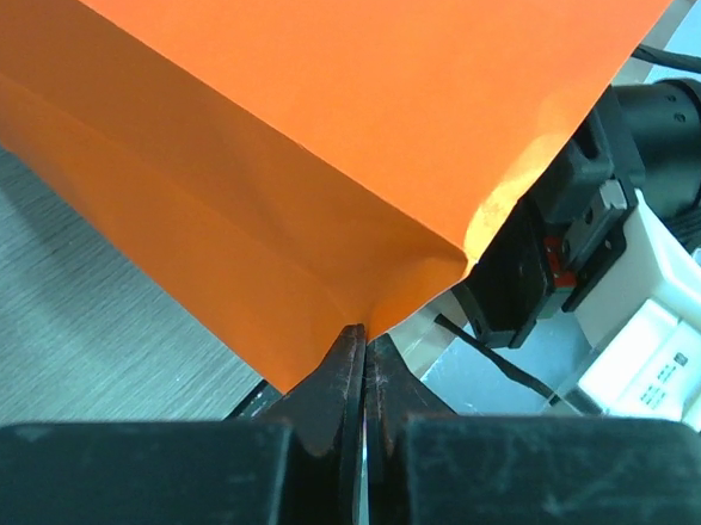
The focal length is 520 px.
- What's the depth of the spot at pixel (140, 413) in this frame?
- 32.8 cm
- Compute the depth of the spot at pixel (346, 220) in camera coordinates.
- 12.5 cm
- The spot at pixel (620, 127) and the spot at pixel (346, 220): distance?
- 9.4 cm
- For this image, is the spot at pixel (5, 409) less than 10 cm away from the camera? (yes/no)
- no
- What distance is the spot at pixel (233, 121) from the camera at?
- 13.0 cm
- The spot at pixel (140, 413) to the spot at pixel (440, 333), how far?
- 29.3 cm
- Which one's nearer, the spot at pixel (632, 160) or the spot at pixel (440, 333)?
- the spot at pixel (632, 160)
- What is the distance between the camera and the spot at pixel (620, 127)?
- 15.4 cm
